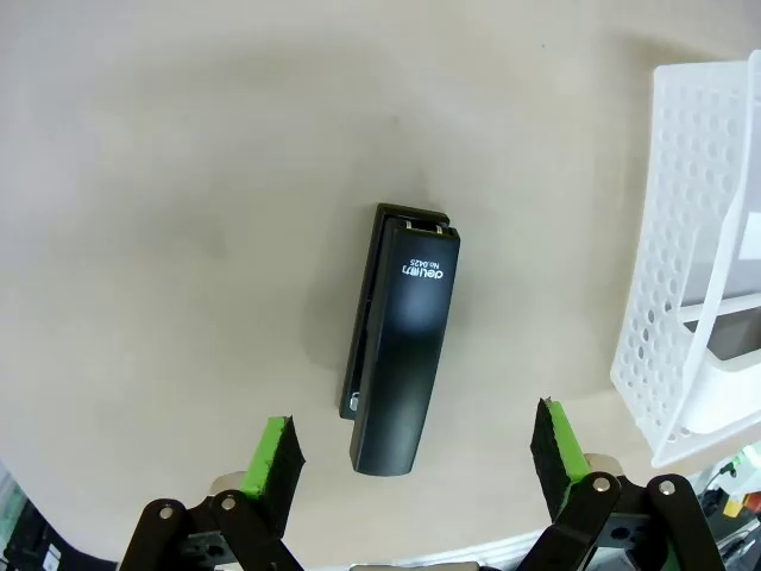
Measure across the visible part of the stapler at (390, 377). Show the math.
Actual span ≈ 12.3 cm
Endpoints: (372, 474), (422, 209)
Apparent span = sqrt((422 - 372)^2 + (474 - 209)^2) = 270 px
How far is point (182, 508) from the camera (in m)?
0.09
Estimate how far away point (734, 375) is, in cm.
18.4
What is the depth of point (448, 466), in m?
0.28
